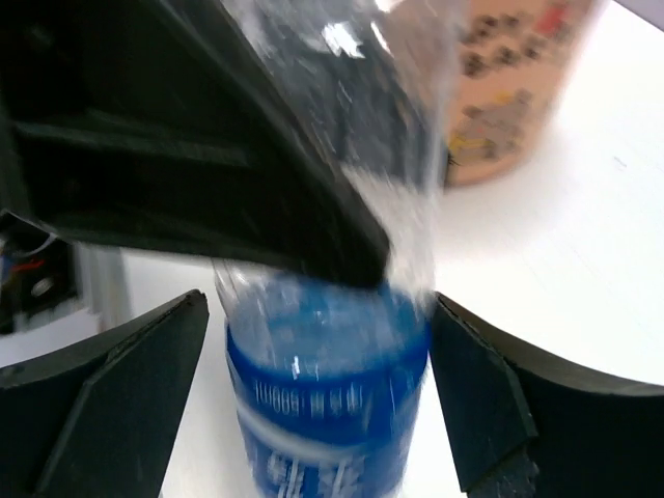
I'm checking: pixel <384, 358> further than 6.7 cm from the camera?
yes

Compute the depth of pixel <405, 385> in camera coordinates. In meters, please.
0.120 m

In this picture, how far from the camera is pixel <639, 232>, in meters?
0.374 m

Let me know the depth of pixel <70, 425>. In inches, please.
2.8 in

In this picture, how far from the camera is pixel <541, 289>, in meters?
0.367 m

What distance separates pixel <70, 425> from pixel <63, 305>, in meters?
0.462 m

